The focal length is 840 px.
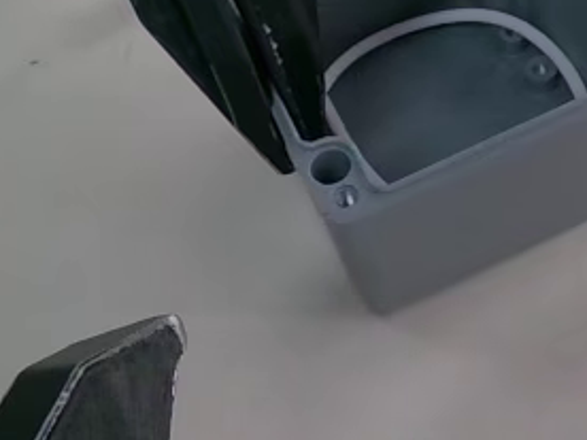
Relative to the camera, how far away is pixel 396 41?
0.213 m

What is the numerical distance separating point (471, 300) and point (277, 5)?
2.77 inches

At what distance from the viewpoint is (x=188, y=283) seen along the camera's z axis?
0.187 metres

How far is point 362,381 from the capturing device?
6.55 inches

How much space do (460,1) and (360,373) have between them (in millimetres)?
104

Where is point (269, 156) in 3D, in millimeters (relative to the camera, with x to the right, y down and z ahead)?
(-5, -12, 168)

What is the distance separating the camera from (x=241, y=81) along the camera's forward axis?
0.537 ft

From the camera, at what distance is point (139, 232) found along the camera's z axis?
198 mm

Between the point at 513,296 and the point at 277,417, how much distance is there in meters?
0.054

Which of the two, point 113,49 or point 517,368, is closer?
point 517,368

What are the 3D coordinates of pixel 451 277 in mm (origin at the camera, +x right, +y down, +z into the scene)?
(33, 12, 171)

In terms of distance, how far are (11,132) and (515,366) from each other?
143 millimetres

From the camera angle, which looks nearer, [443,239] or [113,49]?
[443,239]

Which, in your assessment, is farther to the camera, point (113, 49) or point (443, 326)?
point (113, 49)

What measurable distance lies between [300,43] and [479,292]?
6.2cm

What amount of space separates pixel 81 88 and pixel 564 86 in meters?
0.124

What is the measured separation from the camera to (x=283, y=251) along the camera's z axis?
0.612 feet

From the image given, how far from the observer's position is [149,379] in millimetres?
98

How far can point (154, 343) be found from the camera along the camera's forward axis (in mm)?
101

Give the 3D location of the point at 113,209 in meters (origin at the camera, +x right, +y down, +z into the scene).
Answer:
(-0.042, -0.002, 0.203)

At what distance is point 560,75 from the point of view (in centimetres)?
18.8
